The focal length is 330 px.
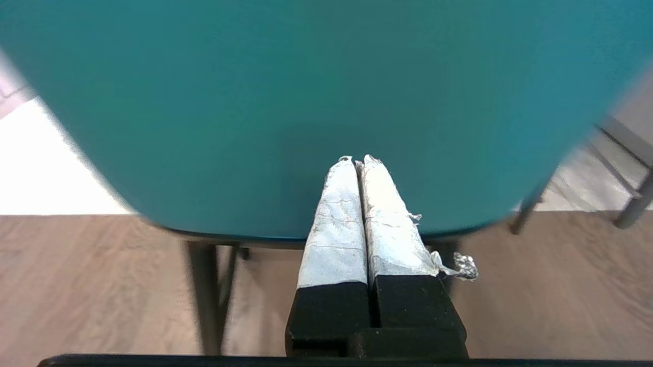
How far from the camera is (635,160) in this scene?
1342 mm

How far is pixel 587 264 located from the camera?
3.157 feet

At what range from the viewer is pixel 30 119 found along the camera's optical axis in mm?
1437

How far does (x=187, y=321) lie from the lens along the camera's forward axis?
802 mm

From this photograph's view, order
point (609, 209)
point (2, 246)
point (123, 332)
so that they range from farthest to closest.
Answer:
point (609, 209) → point (2, 246) → point (123, 332)

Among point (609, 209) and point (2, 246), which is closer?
point (2, 246)

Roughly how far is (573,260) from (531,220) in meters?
0.164

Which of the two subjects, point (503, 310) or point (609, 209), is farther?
point (609, 209)

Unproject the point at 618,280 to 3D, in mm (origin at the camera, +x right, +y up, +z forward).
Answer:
(825, -264, 924)

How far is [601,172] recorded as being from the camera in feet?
4.213

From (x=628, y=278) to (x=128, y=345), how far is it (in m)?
1.333

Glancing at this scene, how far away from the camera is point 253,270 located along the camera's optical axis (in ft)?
3.019

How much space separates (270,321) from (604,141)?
159.6cm

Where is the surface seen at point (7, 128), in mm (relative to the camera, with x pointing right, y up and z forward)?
(-1344, 249, 1385)

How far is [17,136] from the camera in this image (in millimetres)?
1343

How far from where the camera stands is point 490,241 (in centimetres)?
101.7

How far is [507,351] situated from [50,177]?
152.3 centimetres

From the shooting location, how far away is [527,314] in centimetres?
84.5

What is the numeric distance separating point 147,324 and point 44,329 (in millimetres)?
234

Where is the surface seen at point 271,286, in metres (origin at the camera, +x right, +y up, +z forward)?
(-0.147, -0.266, 0.885)

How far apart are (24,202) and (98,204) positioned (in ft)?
0.801

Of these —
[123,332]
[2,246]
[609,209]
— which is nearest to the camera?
[123,332]
